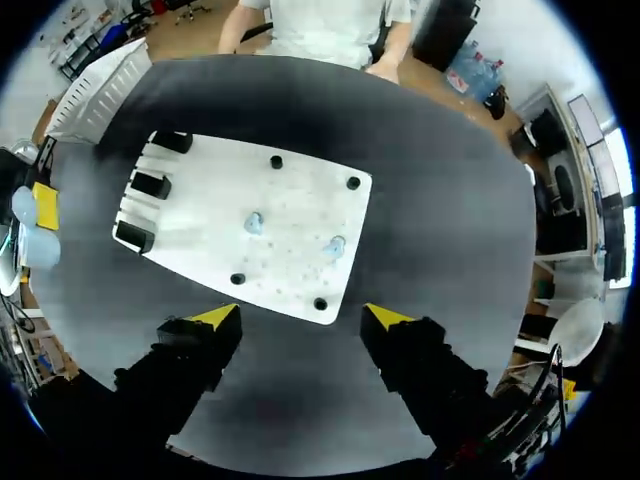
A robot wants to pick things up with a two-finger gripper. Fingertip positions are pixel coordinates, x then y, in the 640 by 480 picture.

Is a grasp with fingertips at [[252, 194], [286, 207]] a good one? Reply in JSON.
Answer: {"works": false, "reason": "misses"}

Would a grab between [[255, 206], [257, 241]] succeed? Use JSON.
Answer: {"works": true}

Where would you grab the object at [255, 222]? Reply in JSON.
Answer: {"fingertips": [[238, 216], [271, 234]]}

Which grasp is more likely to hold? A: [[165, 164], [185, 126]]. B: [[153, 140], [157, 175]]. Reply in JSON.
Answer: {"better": "A", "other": "slips"}

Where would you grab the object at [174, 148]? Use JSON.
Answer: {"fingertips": [[167, 159], [183, 130]]}

